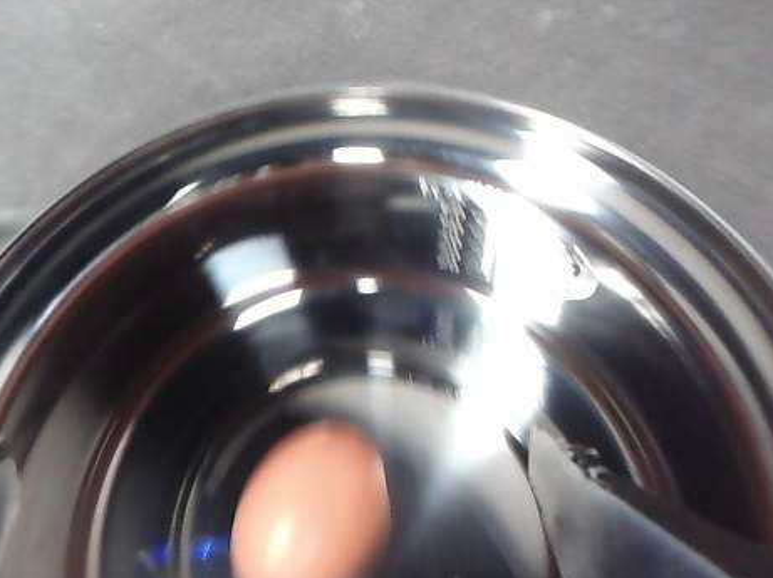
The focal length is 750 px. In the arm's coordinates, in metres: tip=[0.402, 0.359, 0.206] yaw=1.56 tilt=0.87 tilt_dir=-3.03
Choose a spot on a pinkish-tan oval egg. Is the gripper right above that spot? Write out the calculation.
Pinkish-tan oval egg: pixel (311, 511)
Where the gripper would land: (324, 563)
Gap right in the image ~ -0.003 m
Gap up in the image ~ 0.014 m
Image right, in the arm's axes = (cos(yaw), sin(yaw)) = (cos(1.56), sin(1.56)) = (0.011, 1.000)
Image up, in the arm's axes = (-sin(yaw), cos(yaw)) = (-1.000, 0.011)
Move = gap right * image right + gap up * image up = -0.003 * (0.011, 1.000) + 0.014 * (-1.000, 0.011) = (-0.014, -0.003) m
Target = tip + move = (0.402, 0.359) + (-0.014, -0.003) = (0.388, 0.356) m
Length of the move = sqrt((-0.014)**2 + (-0.003)**2) = 0.014 m
Lined up (within 0.02 m)? 0.014 < 0.02, so yes
